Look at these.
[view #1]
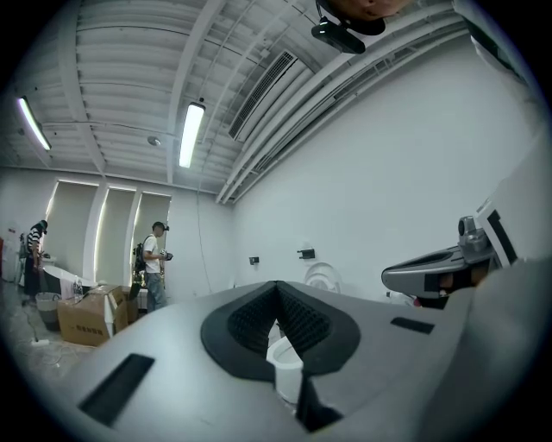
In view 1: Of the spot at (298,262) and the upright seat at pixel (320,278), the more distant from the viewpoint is the spot at (298,262).
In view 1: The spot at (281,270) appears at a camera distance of 1.68 m.
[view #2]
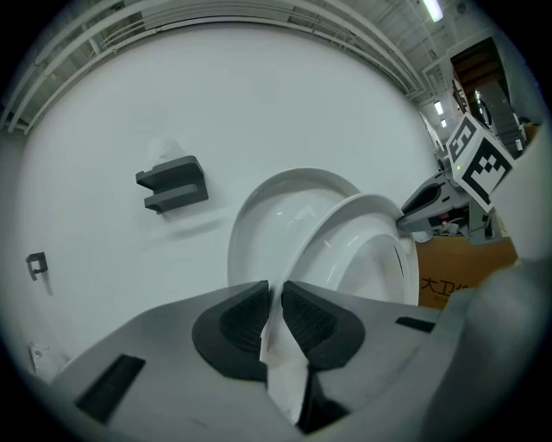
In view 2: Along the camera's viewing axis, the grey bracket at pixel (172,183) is 0.30 m out.
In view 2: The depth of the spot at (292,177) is 0.24 m.
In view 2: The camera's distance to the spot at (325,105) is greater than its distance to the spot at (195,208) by 0.17 m.
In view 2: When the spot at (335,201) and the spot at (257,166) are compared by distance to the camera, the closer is the spot at (335,201).
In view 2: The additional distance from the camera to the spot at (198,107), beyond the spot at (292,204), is 0.10 m.
